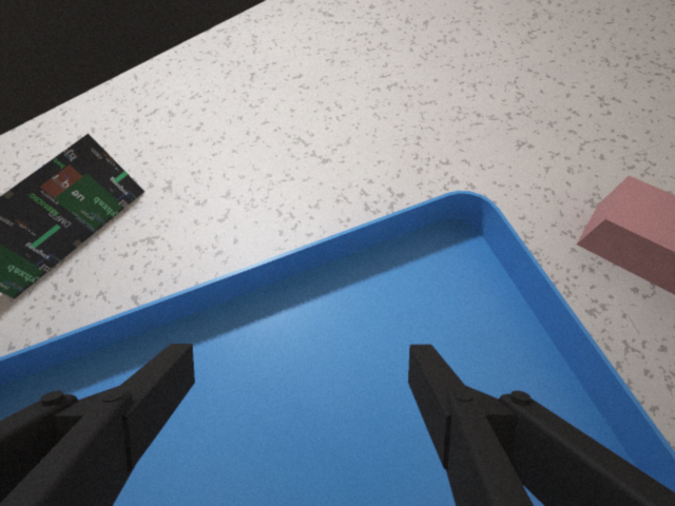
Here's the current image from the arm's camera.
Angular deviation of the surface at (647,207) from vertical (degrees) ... 90
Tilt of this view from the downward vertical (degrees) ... 27
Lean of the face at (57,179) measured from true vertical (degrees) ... 15
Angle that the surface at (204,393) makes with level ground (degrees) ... 0
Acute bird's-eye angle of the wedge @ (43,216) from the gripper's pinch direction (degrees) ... 51
